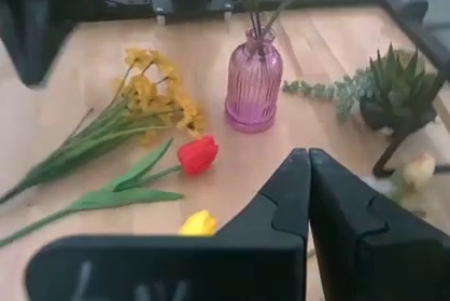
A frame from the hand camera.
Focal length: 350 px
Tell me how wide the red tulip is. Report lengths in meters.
0.040
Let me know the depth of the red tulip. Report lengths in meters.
0.357
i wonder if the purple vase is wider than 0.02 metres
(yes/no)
Yes
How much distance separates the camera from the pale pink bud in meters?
0.397
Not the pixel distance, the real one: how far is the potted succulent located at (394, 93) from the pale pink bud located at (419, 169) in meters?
0.094
